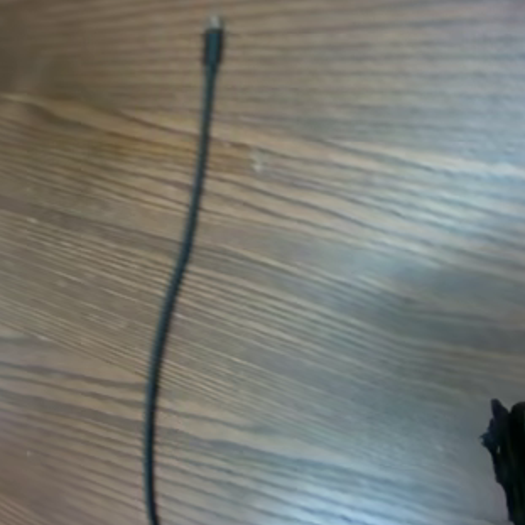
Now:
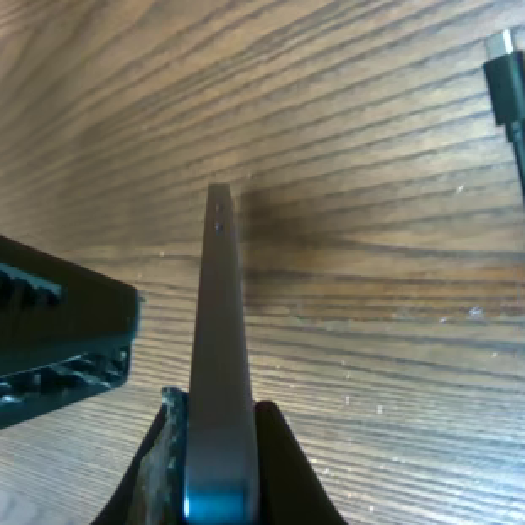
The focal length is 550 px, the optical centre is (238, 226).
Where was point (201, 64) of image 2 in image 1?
out of view
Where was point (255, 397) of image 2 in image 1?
[43, 201]
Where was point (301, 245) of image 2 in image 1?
[95, 110]
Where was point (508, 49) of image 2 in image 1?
[215, 26]
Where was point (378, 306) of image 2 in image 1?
[125, 153]
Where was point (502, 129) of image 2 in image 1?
[205, 68]
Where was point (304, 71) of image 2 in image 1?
[125, 9]
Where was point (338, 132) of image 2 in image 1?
[132, 48]
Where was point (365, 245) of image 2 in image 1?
[128, 116]
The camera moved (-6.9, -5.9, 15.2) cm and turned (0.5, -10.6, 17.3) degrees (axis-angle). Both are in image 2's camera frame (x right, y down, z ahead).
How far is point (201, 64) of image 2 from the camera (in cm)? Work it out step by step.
Match in image 1: out of view, so can't triangulate
Estimated depth ≈ 23.0 cm
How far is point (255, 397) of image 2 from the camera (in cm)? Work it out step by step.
Match in image 1: (43, 201)
Lens distortion: small
Corrected for the turn = (43, 201) rotated by (-0.5, 10.6, -17.3) degrees = (152, 248)
Shift in y = 248 − 397 = -149 px
Pixels from centre = 248 − 226 = 22 px
Depth = (focal length × move down − pixels from centre × move ahead) / shift = (550 × (-5.9) − 22 × 15.2) / (-149) = (-3245 − 334.4) / (-149) = -3579.4 / (-149) = 24.0 cm
